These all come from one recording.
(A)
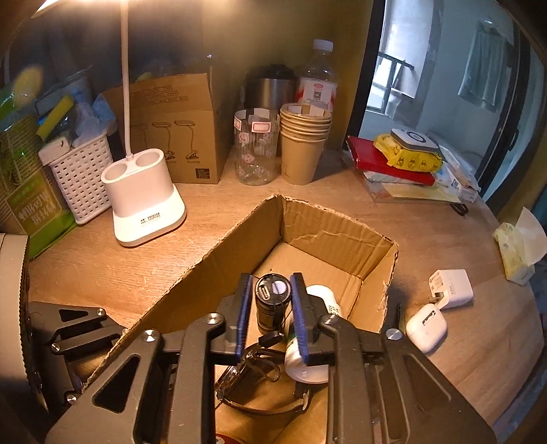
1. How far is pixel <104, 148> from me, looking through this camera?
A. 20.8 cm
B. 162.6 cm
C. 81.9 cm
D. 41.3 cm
A
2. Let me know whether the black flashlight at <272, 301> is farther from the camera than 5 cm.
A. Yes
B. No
A
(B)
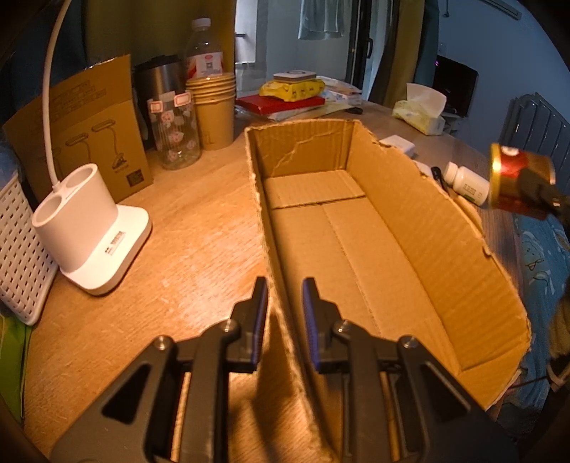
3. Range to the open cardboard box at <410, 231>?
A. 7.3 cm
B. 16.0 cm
B
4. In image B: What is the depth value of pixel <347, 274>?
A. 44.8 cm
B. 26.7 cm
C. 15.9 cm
C
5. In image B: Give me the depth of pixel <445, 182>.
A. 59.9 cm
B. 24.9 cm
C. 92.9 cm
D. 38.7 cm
B
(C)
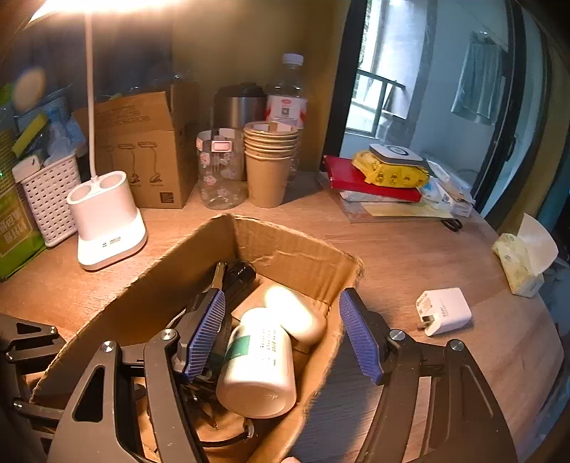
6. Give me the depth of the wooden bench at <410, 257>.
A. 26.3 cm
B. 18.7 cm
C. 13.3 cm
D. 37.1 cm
A
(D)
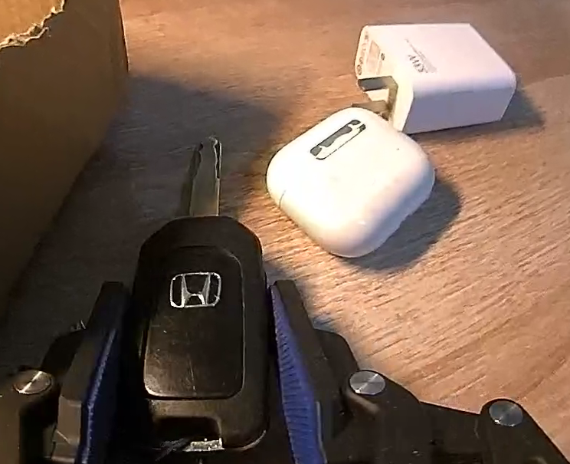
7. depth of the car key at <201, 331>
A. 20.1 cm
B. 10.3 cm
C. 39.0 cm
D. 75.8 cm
B
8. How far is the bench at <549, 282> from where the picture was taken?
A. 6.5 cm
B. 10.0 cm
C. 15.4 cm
C
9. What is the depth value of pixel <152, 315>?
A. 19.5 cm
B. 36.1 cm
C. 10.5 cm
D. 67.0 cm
C
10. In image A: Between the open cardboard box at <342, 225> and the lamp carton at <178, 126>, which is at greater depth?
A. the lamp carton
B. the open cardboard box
A
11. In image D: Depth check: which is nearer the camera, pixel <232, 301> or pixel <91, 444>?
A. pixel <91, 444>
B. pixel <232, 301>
A
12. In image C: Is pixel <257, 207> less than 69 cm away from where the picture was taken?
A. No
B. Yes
B
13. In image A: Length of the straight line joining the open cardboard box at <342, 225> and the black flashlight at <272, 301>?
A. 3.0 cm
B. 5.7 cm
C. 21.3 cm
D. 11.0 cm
D
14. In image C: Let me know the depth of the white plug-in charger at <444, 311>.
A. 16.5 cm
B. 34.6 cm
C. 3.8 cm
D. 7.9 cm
A
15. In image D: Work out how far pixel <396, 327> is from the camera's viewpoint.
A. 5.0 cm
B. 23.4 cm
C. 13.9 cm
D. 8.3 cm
C
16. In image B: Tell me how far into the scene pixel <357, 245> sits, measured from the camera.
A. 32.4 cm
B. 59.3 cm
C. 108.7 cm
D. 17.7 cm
D
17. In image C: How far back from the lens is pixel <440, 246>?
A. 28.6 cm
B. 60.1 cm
A
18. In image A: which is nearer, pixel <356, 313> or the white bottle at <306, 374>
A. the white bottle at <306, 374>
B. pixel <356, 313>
A
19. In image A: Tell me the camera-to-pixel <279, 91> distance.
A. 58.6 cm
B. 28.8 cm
B
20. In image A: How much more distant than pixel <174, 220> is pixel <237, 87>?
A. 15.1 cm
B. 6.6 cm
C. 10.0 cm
B
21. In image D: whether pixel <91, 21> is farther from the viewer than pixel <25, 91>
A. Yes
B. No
A
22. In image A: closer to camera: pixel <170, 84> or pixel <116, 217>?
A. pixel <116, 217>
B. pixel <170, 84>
B
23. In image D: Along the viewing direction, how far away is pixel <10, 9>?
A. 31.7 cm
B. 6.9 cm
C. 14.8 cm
C
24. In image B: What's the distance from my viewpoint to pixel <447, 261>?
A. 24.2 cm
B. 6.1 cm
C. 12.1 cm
C
